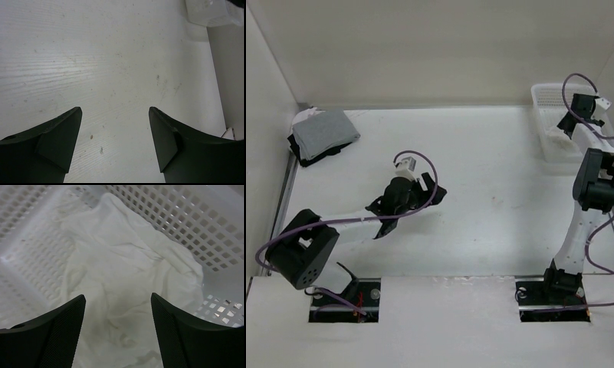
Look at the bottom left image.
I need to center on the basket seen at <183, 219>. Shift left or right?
right
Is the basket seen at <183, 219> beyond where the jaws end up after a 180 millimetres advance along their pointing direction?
No
